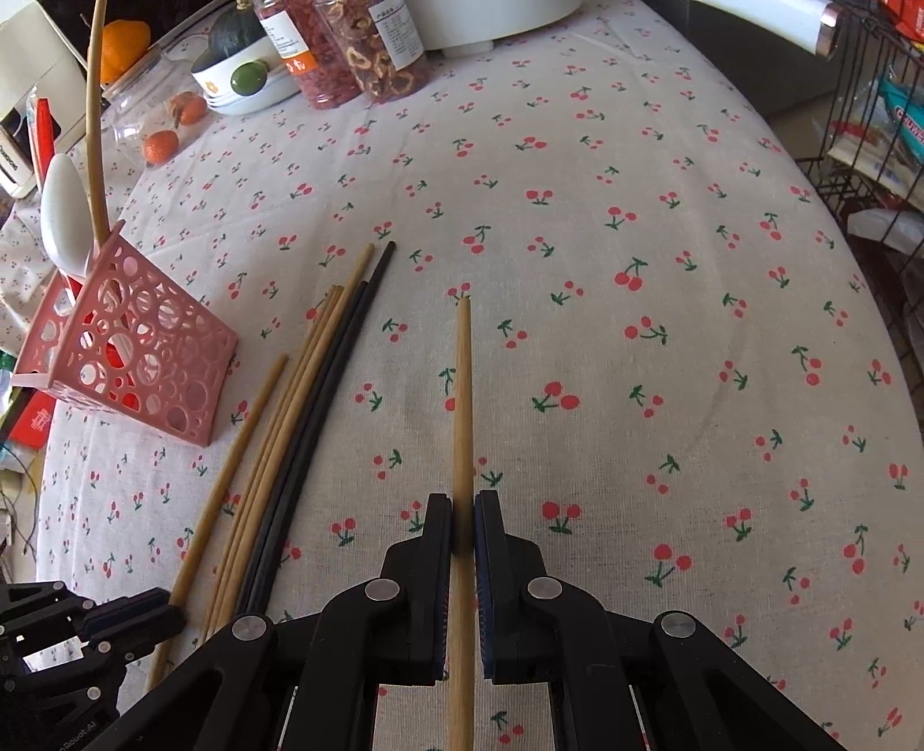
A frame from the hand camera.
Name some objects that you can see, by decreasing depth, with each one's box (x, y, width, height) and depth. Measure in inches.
- orange fruit: [178, 95, 30, 30]; 13.8 in
- orange fruit: [143, 130, 37, 35]; 12.9 in
- white bowl: [207, 65, 92, 51]; 11.3 in
- white bowl: [192, 36, 90, 65]; 10.3 in
- plastic jar: [316, 0, 114, 103]; 8.7 in
- pink plastic basket: [12, 222, 225, 225]; 5.8 in

